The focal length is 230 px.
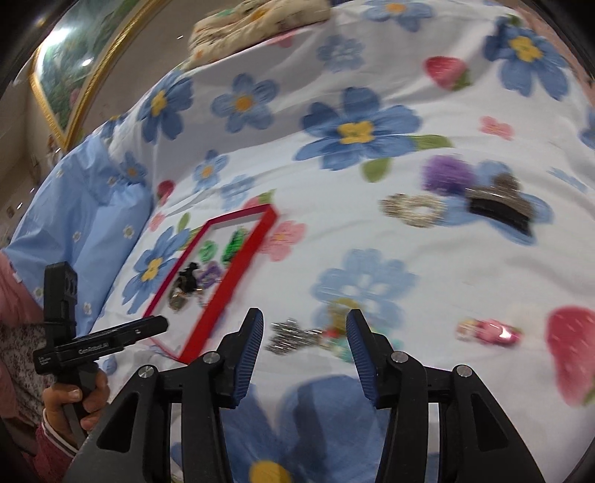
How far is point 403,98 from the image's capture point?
39.3 centimetres

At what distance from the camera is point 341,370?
18.0 centimetres

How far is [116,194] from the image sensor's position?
68.3 cm

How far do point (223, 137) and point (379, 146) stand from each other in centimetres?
41.8

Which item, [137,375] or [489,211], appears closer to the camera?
[137,375]

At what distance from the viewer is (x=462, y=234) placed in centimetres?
20.5

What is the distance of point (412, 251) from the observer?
227 millimetres

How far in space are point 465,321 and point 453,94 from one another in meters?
0.492

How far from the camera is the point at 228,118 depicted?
0.507m

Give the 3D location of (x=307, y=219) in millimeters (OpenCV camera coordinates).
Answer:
(8, -55, 345)

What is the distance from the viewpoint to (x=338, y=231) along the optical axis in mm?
298

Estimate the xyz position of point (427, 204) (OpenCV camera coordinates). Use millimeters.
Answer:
(158, -64, 254)

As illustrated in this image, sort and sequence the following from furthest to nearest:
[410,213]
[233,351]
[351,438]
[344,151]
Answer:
1. [344,151]
2. [410,213]
3. [351,438]
4. [233,351]

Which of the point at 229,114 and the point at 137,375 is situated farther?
the point at 229,114

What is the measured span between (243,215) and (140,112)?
1.956ft

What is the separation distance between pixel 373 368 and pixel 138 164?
94.7 cm

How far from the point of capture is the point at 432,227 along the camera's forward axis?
0.231 metres

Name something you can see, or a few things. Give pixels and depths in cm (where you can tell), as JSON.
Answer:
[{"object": "purple scrunchie", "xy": [446, 174], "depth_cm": 24.5}, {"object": "glitter ring", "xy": [415, 209]}, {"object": "cream cushion", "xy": [260, 18]}, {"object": "pink clip", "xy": [490, 330], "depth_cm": 13.5}, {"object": "red-rimmed tray", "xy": [227, 282], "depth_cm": 30.4}, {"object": "light blue pillow", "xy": [86, 207]}]
